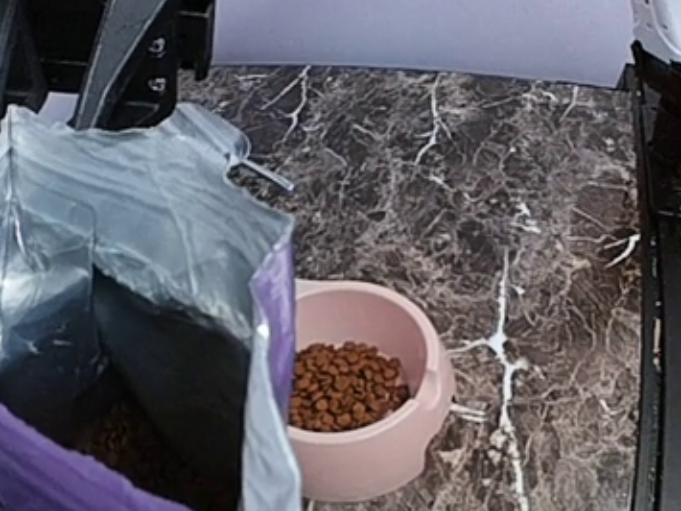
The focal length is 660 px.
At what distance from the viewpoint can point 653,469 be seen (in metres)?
0.395

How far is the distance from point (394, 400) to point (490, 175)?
28.0cm

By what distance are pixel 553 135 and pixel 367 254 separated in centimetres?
26.5

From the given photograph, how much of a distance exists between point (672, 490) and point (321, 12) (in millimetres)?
739

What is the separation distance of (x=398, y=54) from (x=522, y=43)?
0.569ft

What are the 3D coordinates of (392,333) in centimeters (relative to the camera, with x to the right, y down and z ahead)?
(3.7, 5.5, 47.0)

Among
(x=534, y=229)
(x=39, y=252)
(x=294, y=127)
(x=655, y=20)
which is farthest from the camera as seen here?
(x=294, y=127)

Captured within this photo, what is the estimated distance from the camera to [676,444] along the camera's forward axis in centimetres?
40.1

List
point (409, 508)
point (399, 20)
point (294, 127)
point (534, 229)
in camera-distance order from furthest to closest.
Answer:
point (399, 20), point (294, 127), point (534, 229), point (409, 508)

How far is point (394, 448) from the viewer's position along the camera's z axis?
391 millimetres

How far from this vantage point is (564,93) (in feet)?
2.435

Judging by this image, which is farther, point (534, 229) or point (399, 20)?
point (399, 20)

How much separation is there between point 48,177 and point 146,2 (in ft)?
0.267

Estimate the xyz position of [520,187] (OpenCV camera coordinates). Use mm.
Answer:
(173, -67, 618)

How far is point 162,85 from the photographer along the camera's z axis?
24.4 cm

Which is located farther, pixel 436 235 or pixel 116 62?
pixel 436 235

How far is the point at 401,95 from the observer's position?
0.768m

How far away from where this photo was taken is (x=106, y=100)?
0.665 ft

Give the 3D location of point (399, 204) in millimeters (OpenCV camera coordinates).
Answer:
(56, -48, 616)

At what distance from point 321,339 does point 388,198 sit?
0.189 metres

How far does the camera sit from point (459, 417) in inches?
17.35

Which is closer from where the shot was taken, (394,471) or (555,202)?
(394,471)

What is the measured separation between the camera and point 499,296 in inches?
20.44
